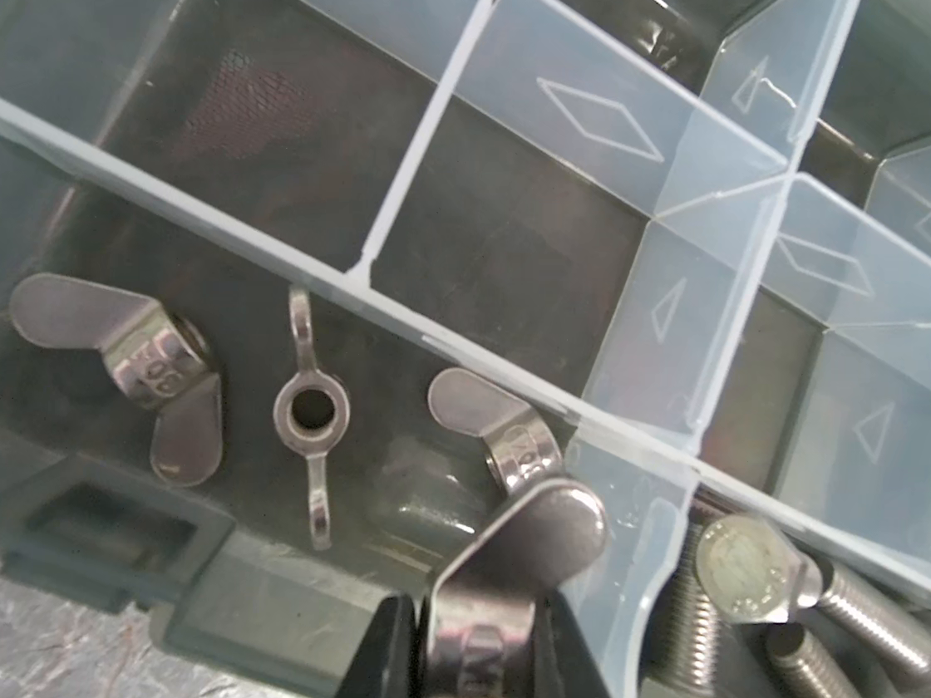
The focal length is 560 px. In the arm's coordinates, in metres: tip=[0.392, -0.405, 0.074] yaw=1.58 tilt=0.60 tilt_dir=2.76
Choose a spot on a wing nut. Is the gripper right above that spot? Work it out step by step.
Wing nut: at (504, 601)
Spot straight below the gripper: (464, 632)
Error right in the image: about 0.003 m
Error up in the image: about 0.009 m
Image right, in the arm's axes = (cos(yaw), sin(yaw)) = (cos(1.58), sin(1.58)) = (-0.009, 1.000)
Image up, in the arm's axes = (-sin(yaw), cos(yaw)) = (-1.000, -0.009)
Move = error right * image right + error up * image up = 0.003 * (-0.009, 1.000) + 0.009 * (-1.000, -0.009) = (-0.009, 0.003) m
New position = tip + move = (0.392, -0.405) + (-0.009, 0.003) = (0.383, -0.402) m
Length of the move = sqrt((-0.009)^2 + 0.003^2) = 0.009 m
Lined up (within 0.02 m)? 0.009 < 0.02, so yes
